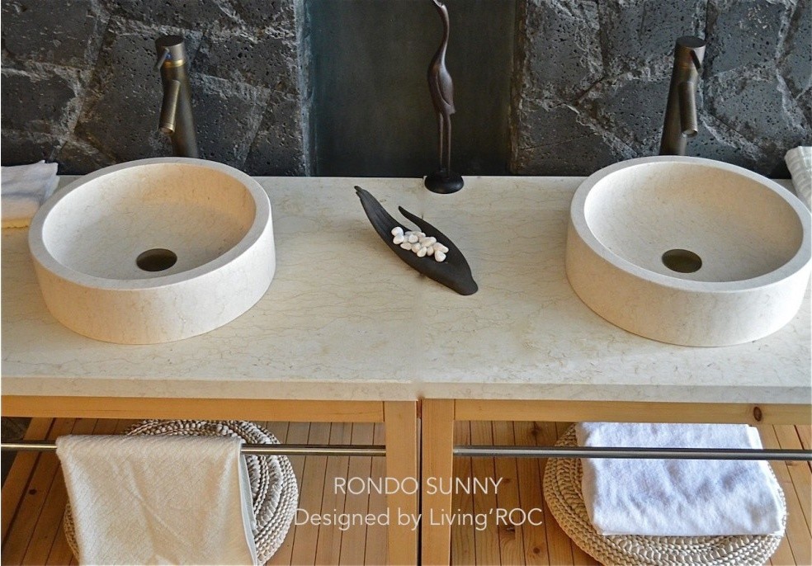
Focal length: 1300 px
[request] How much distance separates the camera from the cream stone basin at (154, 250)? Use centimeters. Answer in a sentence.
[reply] The estimated depth of the cream stone basin at (154, 250) from the camera is 223.4 cm.
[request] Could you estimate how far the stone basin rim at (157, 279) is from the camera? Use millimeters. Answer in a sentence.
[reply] The distance from the camera to the stone basin rim at (157, 279) is 1997 mm.
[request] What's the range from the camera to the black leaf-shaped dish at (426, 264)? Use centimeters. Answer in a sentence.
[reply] The black leaf-shaped dish at (426, 264) appears at a camera distance of 217.5 cm.
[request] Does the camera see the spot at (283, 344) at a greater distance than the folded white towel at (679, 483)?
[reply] Nope.
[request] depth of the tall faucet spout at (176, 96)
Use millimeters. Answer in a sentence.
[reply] Looking through the camera, the tall faucet spout at (176, 96) is about 2220 mm away.
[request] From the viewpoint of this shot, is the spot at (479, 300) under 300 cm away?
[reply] Yep.
